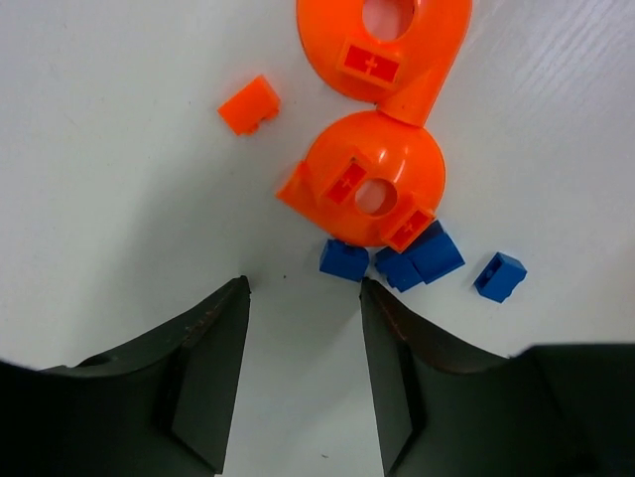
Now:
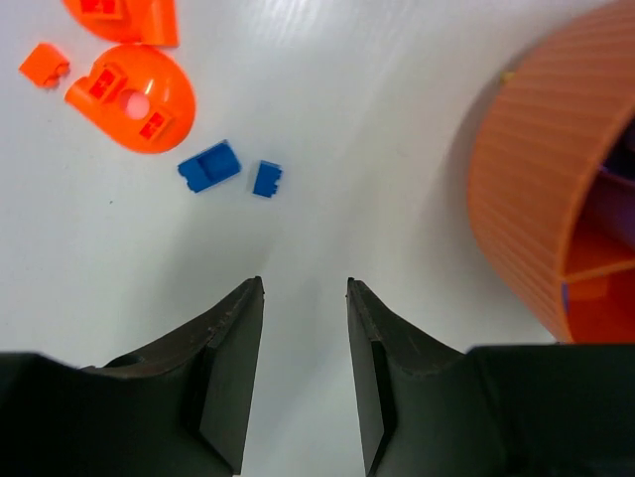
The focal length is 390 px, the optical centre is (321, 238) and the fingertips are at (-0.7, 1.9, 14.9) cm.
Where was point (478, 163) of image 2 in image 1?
out of view
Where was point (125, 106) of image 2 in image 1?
[355, 198]
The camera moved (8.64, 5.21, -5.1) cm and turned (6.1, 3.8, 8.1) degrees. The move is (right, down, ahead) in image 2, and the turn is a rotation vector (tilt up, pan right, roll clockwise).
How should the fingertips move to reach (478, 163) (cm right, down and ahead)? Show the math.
Match in image 1: out of view, so can't triangulate
Depth ≈ 16.7 cm
Right of the camera = (x − centre x) × depth / focal length = (478 − 321) × 16.7 / 390 = 6.7 cm
Down from the camera = (y − centre y) × depth / focal length = (163 − 238) × 16.7 / 390 = -3.2 cm
From the fingertips = (right, down, depth) − fingertips = (6.7, -3.2, 16.7) − (-0.7, 1.9, 14.9) = (7.4, -5.1, 1.8) cm
Between the fingers? no
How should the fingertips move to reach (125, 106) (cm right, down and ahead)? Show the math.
Match in image 1: (355, 198)
Lens distortion: small
With the camera's turn undone = (355, 198) rotated by (-6.1, -3.8, -8.1) degrees = (326, 237)
Disparity in x = 326 − 125 = 201 px
Pixels from centre = 326 − 321 = 5 px
Depth = (focal length × move right − pixels from centre × move ahead) / disparity = (390 × 8.64 − 5 × (-5.1)) / 201 = (3369.6 − (-25.5)) / 201 = 3395.1 / 201 = 16.9 cm
Right of the camera = (x − centre x) × depth / focal length = (125 − 321) × 16.9 / 390 = -8.5 cm
Down from the camera = (y − centre y) × depth / focal length = (106 − 238) × 16.9 / 390 = -5.7 cm
From the fingertips = (right, down, depth) − fingertips = (-8.5, -5.7, 16.9) − (-0.7, 1.9, 14.9) = (-7.8, -7.6, 2.0) cm
Between the fingers? no
